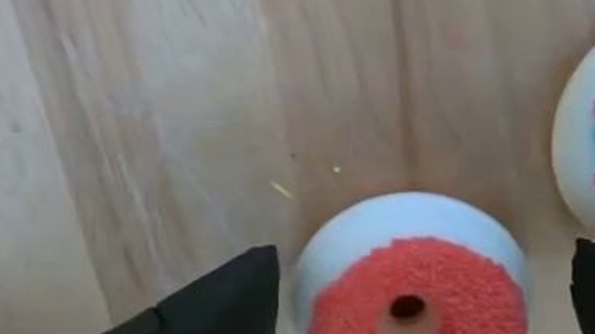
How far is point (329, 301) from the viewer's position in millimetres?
88

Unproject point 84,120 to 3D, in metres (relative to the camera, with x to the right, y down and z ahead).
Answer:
(-0.041, -0.009, 0.105)

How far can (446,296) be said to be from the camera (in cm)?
8.4

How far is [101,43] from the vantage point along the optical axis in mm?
101

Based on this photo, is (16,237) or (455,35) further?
(16,237)

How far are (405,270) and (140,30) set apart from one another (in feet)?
0.214

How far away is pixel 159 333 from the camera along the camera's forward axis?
0.070 meters

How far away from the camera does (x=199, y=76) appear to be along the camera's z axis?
0.101m

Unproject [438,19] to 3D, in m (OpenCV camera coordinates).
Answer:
(0.027, -0.028, 0.093)

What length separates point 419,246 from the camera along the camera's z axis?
84 mm

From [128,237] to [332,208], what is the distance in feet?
0.141

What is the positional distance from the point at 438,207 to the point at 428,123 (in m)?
0.018

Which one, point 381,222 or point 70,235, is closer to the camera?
point 381,222

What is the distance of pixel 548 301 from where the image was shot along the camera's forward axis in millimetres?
107

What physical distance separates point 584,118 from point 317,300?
56mm

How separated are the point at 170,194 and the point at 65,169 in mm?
21

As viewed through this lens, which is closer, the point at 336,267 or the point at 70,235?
the point at 336,267

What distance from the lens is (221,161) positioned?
0.345 feet

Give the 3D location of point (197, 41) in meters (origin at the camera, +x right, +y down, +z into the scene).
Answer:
(-0.018, -0.023, 0.099)

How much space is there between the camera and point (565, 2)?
0.090 meters
